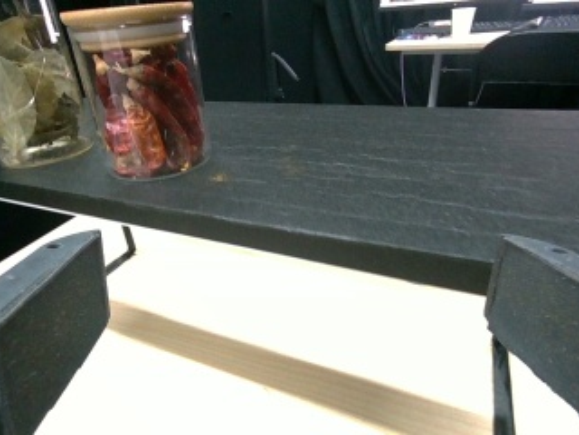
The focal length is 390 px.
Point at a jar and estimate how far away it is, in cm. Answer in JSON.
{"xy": [132, 40], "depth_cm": 18.8}
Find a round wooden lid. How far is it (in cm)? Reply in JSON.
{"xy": [91, 19], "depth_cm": 18.2}
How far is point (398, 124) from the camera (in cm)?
27.3
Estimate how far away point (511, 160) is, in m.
0.204
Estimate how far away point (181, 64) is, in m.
0.208
